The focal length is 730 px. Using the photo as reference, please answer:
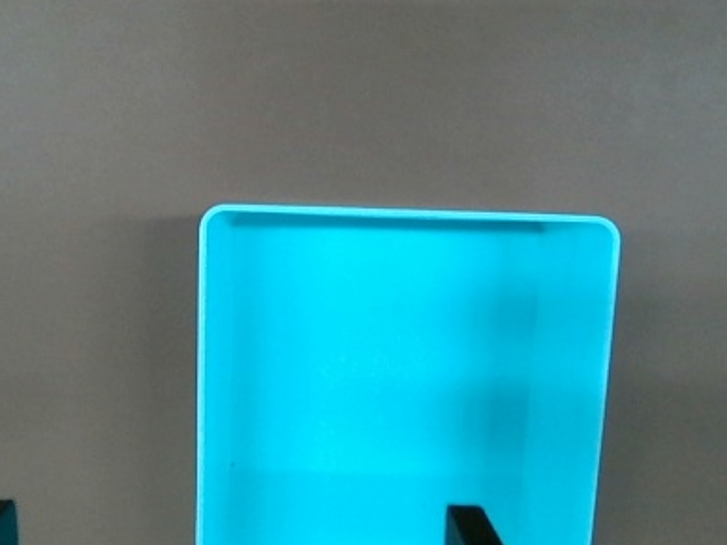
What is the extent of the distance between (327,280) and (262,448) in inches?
5.24

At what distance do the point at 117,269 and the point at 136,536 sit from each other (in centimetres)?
20.4

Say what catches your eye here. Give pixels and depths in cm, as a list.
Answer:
- bin (404, 431): 54.1 cm

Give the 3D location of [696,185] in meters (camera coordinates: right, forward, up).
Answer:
(0.233, 0.536, 0.062)

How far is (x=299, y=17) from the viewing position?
0.494 meters

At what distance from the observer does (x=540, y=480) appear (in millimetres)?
531

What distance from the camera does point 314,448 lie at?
1.760 ft

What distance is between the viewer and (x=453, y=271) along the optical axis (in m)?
0.527

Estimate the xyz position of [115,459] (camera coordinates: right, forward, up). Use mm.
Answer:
(-185, 527, -139)

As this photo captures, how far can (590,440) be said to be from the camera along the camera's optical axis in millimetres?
452

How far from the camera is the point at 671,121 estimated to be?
528mm

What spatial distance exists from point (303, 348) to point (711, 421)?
30.5cm

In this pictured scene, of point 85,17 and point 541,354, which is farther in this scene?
point 541,354

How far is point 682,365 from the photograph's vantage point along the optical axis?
55.5 centimetres

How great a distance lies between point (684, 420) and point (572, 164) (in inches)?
8.17

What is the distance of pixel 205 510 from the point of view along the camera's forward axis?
1.405 ft

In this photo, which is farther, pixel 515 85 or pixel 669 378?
pixel 669 378
